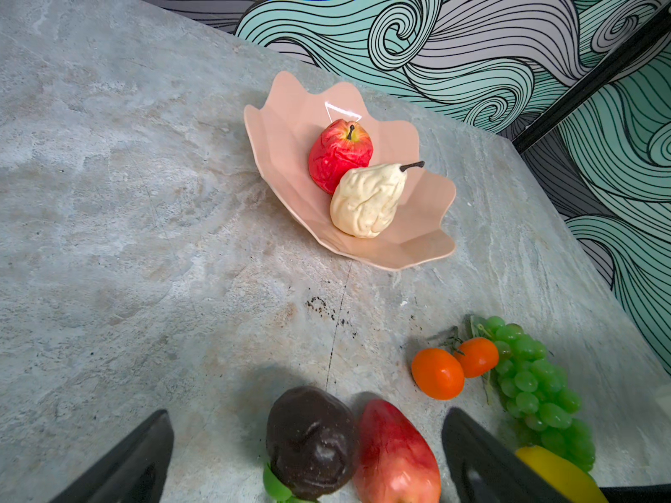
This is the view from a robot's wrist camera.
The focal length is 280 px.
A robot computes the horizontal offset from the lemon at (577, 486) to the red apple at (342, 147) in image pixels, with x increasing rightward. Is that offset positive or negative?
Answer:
Negative
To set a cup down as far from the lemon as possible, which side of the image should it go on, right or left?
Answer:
Left
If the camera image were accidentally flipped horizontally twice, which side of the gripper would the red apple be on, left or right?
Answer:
Right
